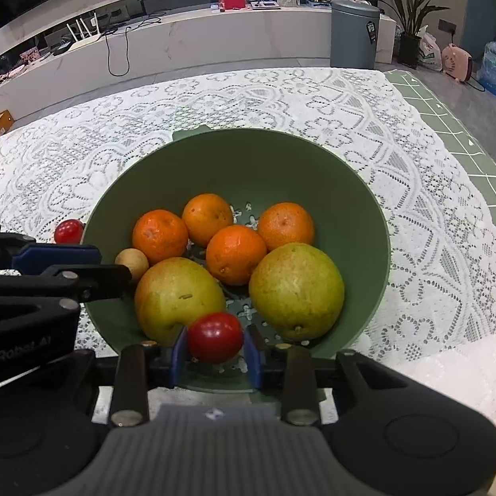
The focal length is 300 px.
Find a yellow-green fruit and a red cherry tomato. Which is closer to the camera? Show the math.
Yellow-green fruit: at (295, 287), depth ≈ 17.0 cm
Red cherry tomato: at (216, 337), depth ≈ 13.5 cm
Depths: 13.5 < 17.0
Closer: red cherry tomato
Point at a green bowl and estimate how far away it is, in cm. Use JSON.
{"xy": [253, 168], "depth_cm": 24.3}
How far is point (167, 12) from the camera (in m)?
1.321
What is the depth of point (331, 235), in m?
0.213
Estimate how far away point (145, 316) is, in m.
0.182
